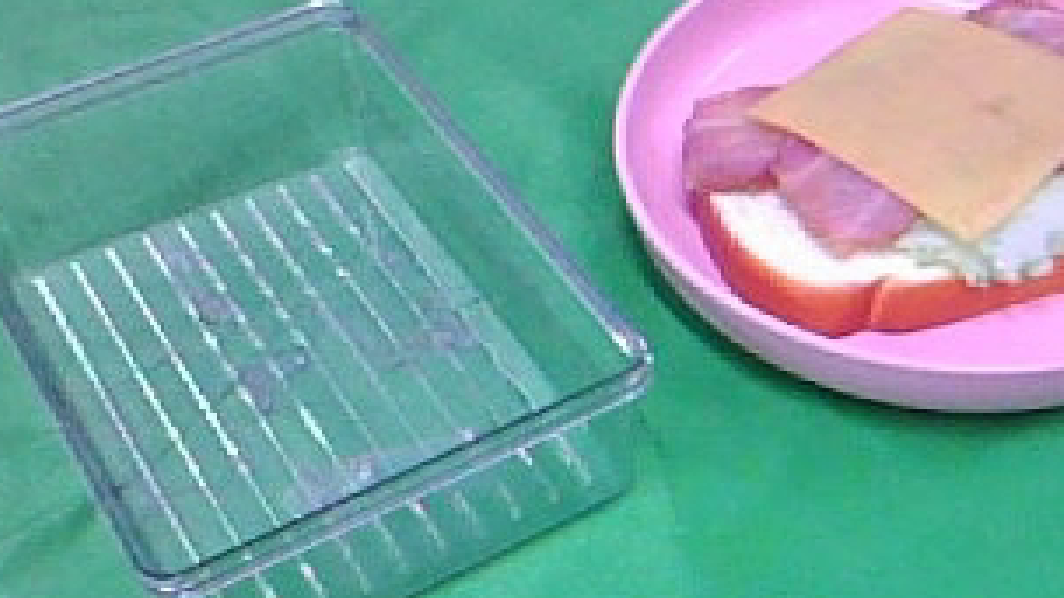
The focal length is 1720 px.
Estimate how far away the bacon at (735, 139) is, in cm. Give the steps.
Real size ≈ 3.0 cm
Edge pixels: (684, 139), (782, 139)
Apparent size = 782 - 684 = 98 px
Distance = focal length · real size / apparent size = 1720 · 3.0 / 98 = 52.7 cm
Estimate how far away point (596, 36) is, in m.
0.60
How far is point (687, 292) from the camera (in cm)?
49.1
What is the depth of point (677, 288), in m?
0.50
